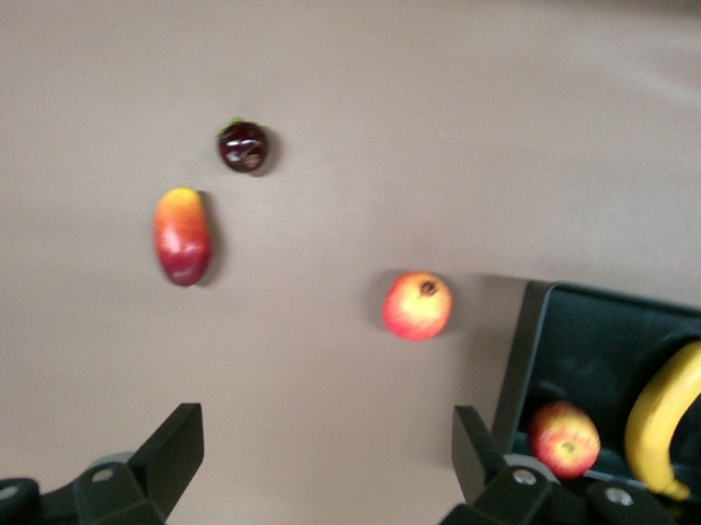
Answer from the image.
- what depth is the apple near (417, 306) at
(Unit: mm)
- 449 millimetres
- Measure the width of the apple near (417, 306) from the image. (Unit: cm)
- 6.9 centimetres
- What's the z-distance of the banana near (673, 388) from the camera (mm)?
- 458 millimetres
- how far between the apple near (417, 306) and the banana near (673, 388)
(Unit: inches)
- 11.6 inches
